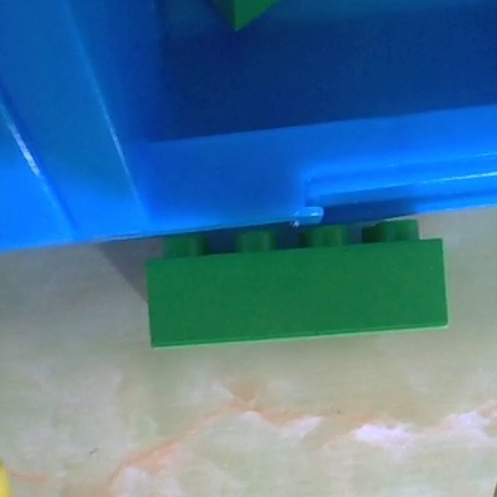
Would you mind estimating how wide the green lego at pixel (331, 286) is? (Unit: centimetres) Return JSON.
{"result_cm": 1.9}
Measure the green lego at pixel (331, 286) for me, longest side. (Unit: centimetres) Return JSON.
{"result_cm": 6.3}
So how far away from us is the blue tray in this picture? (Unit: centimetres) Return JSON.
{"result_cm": 15.1}
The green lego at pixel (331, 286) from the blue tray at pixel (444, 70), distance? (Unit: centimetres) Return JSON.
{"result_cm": 7.0}
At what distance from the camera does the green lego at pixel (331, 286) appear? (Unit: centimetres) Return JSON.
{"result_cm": 12.3}
